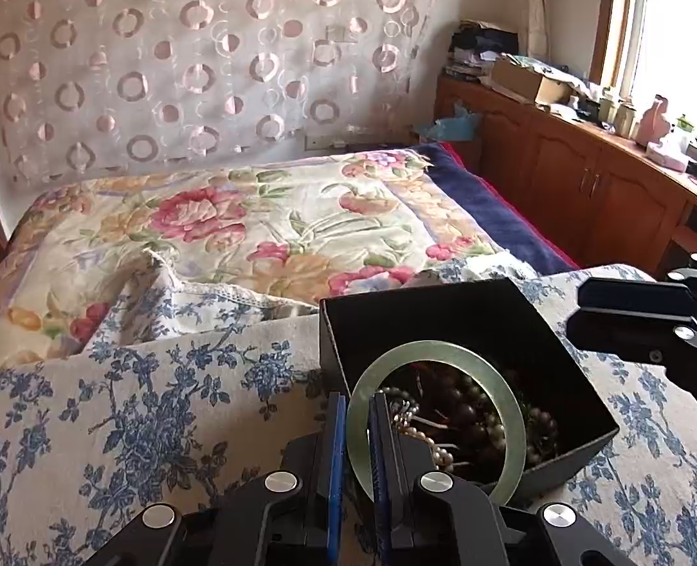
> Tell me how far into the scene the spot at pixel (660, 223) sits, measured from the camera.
Depth: 1008 mm.
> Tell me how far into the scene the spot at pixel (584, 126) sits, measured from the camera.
Depth: 1283 mm.
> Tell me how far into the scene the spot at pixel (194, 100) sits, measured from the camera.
Depth: 1649 mm.
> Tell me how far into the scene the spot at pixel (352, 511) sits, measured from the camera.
Depth: 177 mm.
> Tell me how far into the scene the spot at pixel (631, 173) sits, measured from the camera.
Depth: 1077 mm.
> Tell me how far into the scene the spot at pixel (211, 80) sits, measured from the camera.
Depth: 1623 mm.
